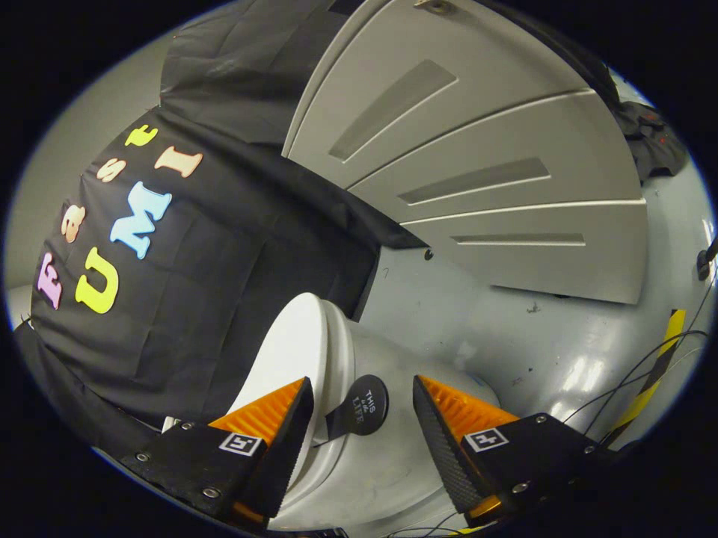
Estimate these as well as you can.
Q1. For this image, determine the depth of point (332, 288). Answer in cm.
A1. Close to 118.0 cm.

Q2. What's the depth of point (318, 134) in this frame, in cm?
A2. It's about 24.8 cm away.

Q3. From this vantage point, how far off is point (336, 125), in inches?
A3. 8.7 in, roughly.

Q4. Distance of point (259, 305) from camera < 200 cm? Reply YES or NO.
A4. YES

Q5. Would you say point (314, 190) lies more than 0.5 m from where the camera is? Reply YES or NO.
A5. YES

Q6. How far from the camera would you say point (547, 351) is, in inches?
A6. Looks like 14.0 in.

